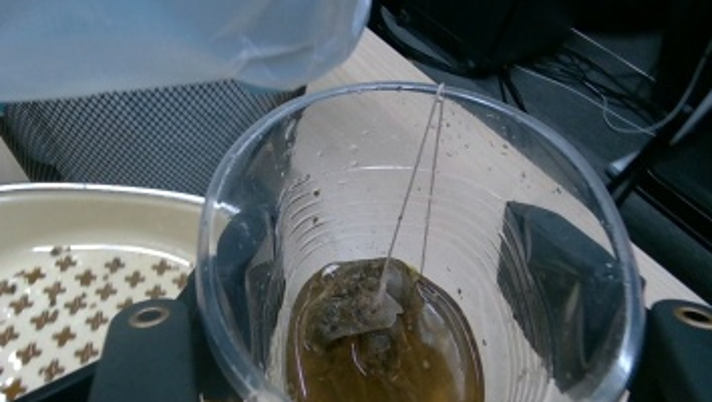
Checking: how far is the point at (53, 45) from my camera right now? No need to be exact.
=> 0.14 m
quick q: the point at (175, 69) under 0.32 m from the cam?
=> Yes
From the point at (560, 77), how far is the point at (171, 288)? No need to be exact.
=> 2.11 m
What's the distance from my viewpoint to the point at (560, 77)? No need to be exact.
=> 1.95 m
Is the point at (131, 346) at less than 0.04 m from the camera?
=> No
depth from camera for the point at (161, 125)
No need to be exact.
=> 0.23 m
